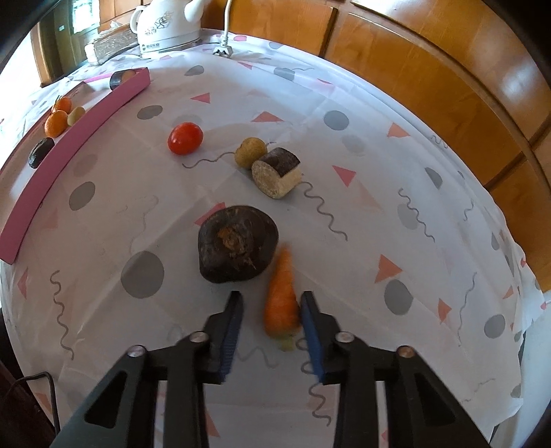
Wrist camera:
The dark root at column 238, row 253 is how far from the camera?
approximately 11.2 cm

Judging from the image, how far is the carrot at column 281, row 303 from the bench at column 344, row 241?
approximately 7.3 cm

Judging from the image, how far is the red tomato at column 185, row 137 from the cut cylinder at column 277, row 172?
approximately 8.3 cm

Between the round tan fruit at column 251, row 151 and the carrot at column 281, row 303, which is further from where the shot was taken?
the round tan fruit

what depth is the cut cylinder at column 277, row 172 at
approximately 13.5 cm

I'd like the distance from the camera to the surface at column 431, row 263.
approximately 16.3 cm

Of the bench at column 344, row 241 and the surface at column 297, row 414, which one is farther from the camera?
the bench at column 344, row 241

